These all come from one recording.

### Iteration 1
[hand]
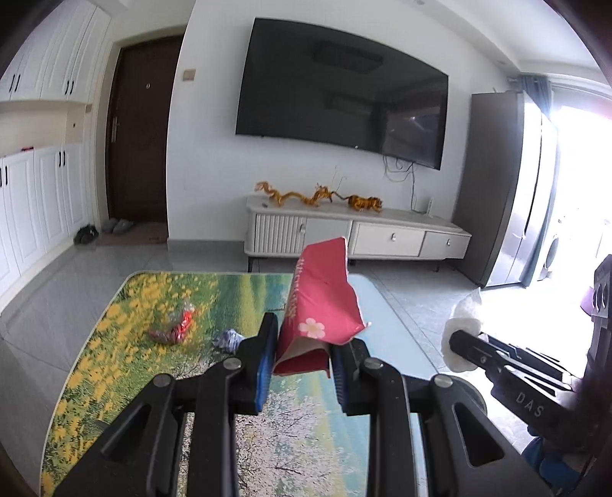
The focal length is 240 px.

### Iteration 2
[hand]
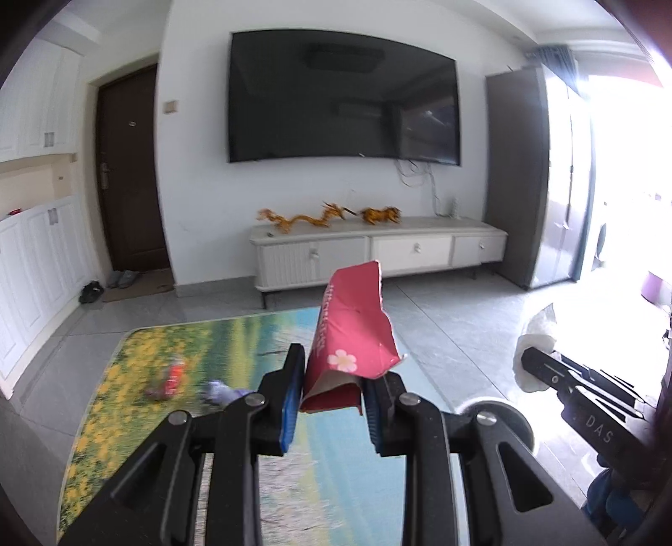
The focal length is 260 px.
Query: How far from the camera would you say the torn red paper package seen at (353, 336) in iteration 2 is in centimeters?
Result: 10.6
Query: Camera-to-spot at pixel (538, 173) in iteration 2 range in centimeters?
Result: 125.1
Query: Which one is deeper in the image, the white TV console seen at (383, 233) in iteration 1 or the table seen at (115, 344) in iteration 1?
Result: white TV console
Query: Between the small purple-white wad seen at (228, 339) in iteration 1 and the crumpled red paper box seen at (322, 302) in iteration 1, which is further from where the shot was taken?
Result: small purple-white wad
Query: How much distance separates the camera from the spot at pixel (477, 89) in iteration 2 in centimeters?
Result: 140.6
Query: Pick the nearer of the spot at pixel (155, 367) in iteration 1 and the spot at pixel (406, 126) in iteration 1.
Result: spot at pixel (155, 367) in iteration 1
